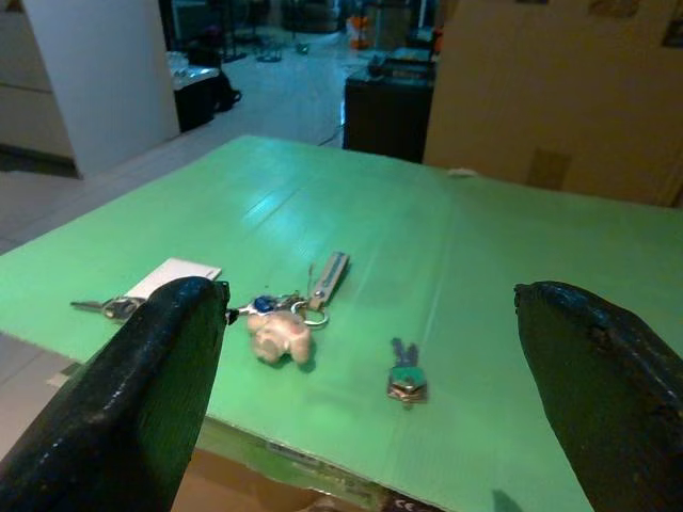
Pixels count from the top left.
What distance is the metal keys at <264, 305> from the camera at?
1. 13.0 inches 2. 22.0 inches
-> 1. 13.0 inches
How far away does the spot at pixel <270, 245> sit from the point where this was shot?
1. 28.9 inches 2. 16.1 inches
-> 2. 16.1 inches
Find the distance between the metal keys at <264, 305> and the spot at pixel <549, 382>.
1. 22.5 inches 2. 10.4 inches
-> 2. 10.4 inches
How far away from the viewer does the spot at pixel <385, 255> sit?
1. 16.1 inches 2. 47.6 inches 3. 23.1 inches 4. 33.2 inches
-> 1. 16.1 inches
